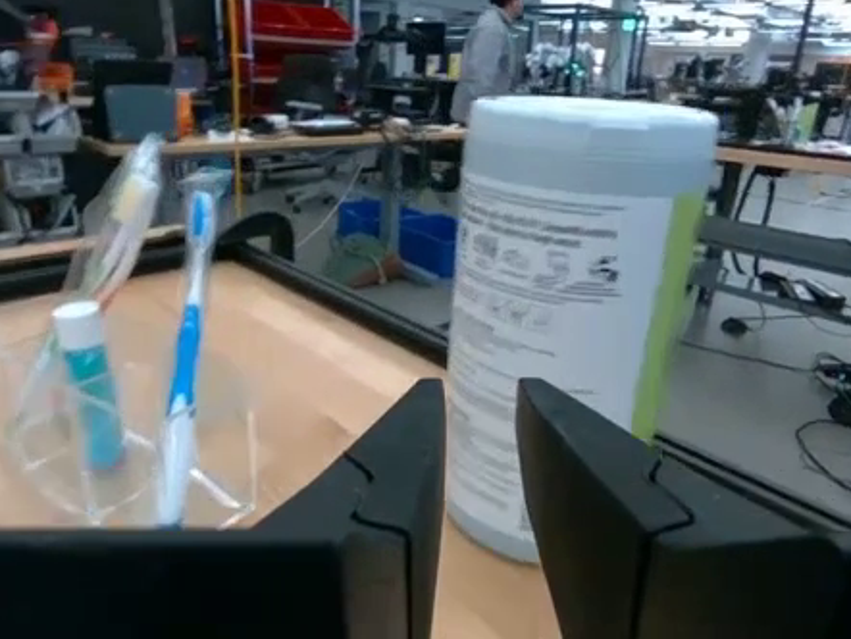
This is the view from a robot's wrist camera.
Q1. If a hand at the photo's centre reaches for the wrapped toothbrush located at (116, 216), does it go right or left?
A1. left

Q2. Is the strip of image to the left of the teal toothpaste tube located at (89, 393) wider than the strip to its right?
A2. no

Q3. Suppose you stand behind the camera facing the same way. Which shoulder, right or left, is the teal toothpaste tube located at (89, 393) closer to?
A3. left

